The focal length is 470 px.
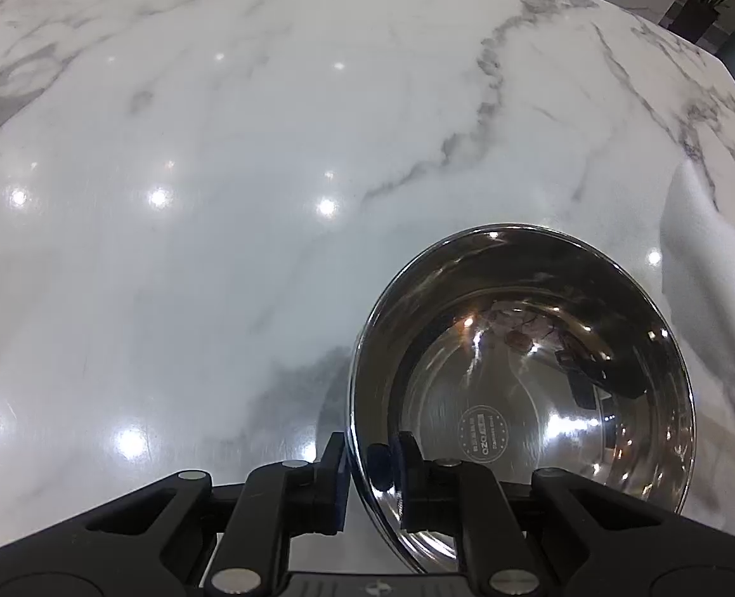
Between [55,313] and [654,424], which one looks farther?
[55,313]

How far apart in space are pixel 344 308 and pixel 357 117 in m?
0.124

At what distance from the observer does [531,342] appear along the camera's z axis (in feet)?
0.606

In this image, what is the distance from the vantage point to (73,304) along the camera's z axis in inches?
7.75

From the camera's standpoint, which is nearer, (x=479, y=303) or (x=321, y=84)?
(x=479, y=303)

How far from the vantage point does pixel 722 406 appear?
0.238 metres

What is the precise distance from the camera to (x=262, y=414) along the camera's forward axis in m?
0.194

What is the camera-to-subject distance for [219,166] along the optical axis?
9.45 inches

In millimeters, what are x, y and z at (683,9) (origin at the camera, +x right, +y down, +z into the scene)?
(1137, -1088, 1201)

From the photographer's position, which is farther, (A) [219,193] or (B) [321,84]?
(B) [321,84]

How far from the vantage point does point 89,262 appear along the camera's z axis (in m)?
0.206

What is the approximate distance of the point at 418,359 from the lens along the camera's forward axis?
0.582 feet

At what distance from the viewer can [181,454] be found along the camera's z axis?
18.0cm

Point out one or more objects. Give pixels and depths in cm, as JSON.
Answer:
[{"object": "marble table", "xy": [189, 150], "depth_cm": 24.2}, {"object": "shiny steel bowl", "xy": [526, 366], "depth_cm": 18.5}]

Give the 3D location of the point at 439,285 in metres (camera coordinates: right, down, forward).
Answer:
(0.026, -0.005, 0.175)

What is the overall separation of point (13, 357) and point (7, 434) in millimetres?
37

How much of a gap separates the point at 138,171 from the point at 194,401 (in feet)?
0.429

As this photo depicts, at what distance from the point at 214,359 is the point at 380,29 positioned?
265mm
